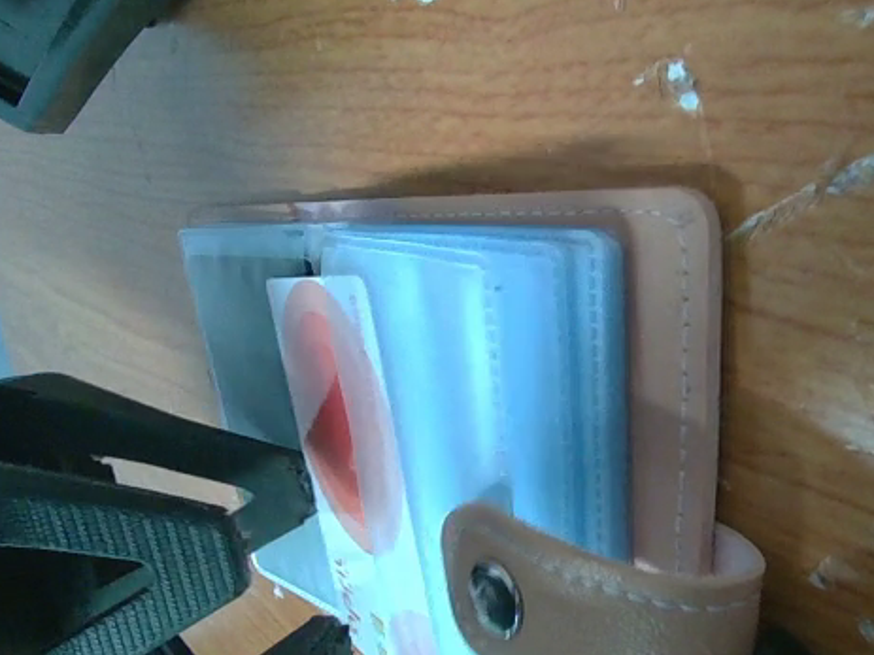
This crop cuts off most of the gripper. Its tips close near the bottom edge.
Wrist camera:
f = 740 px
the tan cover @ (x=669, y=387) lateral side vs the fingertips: Right
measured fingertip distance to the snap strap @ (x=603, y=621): 2 cm
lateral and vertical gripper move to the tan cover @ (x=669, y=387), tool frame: Right 1 cm, up 3 cm
